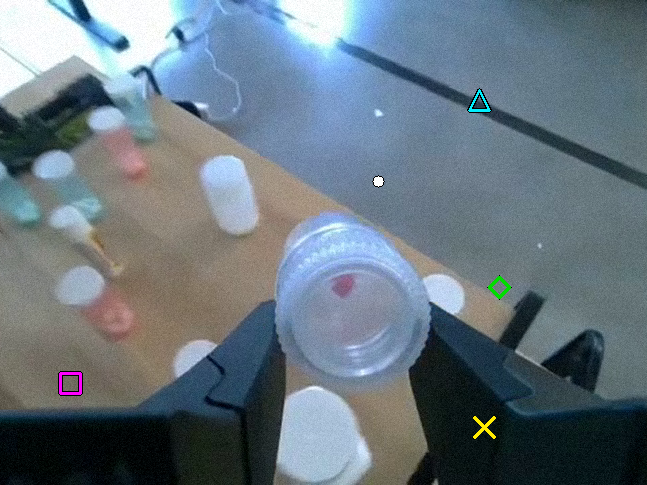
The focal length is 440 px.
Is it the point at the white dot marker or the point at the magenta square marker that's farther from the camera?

The point at the white dot marker

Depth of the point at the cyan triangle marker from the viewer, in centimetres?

186cm

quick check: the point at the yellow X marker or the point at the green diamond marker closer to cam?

The point at the yellow X marker

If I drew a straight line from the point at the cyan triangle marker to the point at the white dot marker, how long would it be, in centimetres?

62cm

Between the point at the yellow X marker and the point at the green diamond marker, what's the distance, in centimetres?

144cm

